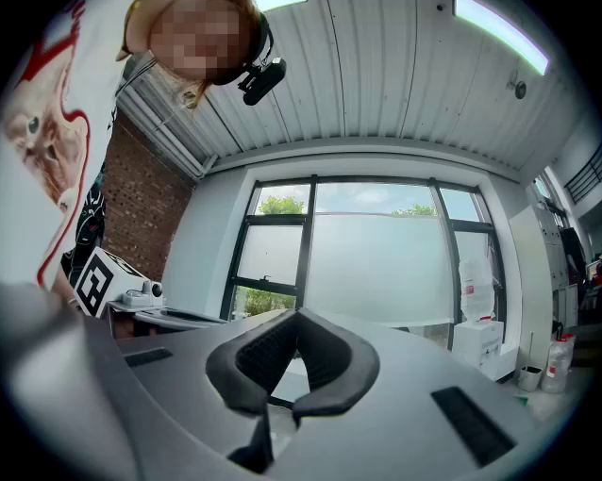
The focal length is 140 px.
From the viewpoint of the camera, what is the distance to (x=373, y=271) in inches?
55.99

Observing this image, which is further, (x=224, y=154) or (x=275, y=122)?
(x=224, y=154)

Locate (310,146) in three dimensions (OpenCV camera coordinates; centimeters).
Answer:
(13.4, -124.6, 166.9)

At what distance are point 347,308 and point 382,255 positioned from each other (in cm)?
69.8

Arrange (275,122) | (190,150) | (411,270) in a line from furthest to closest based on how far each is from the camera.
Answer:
(190,150), (275,122), (411,270)

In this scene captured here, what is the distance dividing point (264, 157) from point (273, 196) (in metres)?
0.603

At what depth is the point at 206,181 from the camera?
221.4 centimetres

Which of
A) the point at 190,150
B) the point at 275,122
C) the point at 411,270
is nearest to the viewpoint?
the point at 411,270

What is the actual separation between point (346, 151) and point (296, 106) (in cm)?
84.9

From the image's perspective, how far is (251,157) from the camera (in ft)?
6.213

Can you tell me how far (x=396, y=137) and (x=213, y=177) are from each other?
9.770ft

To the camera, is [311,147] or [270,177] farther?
[270,177]

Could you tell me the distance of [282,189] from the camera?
2.137 m

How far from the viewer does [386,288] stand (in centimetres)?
132.5

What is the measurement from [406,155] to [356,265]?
5.284ft

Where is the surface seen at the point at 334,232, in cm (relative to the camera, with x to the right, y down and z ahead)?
(40.6, -9.7, 168.8)

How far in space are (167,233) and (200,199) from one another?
0.772 metres

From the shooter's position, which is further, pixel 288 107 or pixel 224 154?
pixel 224 154

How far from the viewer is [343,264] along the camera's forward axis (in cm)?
152.3

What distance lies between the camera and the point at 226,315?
153.7cm

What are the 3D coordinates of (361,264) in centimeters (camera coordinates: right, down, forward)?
(66.6, 26.6, 147.7)

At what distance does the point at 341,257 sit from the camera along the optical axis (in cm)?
156.1

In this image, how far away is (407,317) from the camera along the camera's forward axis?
1163 mm
